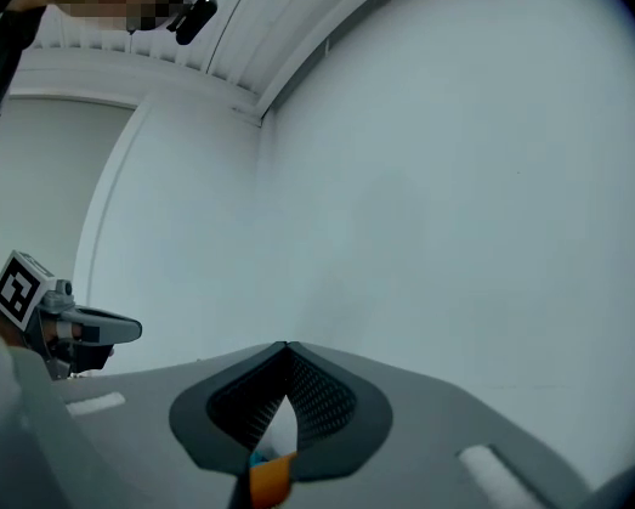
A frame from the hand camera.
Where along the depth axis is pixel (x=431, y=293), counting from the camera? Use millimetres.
Roughly 438mm.

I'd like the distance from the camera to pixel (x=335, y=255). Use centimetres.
69.4cm or so.

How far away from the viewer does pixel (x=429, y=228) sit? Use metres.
The depth is 0.465m.

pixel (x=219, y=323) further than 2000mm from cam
no

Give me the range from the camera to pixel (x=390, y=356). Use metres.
It's about 0.482m away.

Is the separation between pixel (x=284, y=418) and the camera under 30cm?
no

